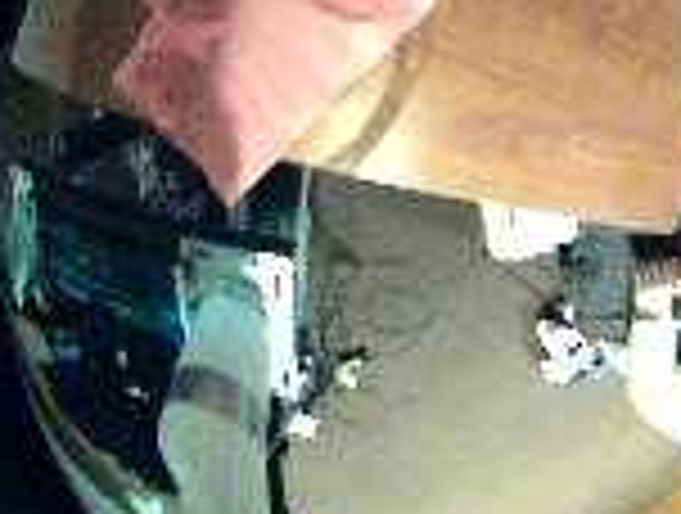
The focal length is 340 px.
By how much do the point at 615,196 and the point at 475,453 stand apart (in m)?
1.733

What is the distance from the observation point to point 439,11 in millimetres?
237

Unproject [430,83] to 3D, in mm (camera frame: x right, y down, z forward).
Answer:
(61, -141, 264)

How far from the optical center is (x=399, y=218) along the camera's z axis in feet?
3.617

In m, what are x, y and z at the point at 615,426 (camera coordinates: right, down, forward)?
(1.493, 1.227, 1.657)

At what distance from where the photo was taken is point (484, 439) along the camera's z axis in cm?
158.0

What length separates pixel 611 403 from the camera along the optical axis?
1.542 meters

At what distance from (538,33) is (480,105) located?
0.288 feet

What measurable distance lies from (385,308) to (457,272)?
0.905 ft

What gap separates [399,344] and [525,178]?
1093 mm

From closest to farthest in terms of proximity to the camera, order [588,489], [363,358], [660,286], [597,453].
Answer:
1. [660,286]
2. [363,358]
3. [597,453]
4. [588,489]

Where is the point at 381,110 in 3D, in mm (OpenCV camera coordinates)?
(25, -116, 280)

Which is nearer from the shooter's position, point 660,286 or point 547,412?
point 660,286

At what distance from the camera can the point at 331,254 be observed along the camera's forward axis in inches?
46.05

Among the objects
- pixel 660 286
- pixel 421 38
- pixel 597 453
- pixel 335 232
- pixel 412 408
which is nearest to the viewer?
pixel 421 38

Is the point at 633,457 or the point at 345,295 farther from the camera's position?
the point at 633,457

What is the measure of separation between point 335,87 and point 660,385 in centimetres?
79.8

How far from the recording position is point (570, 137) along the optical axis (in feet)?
0.872

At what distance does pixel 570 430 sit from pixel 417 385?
40.93 inches

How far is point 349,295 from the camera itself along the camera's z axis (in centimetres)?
122.9

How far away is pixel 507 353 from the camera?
1330 millimetres

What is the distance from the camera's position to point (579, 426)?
159.8 cm

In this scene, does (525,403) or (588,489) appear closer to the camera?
(525,403)
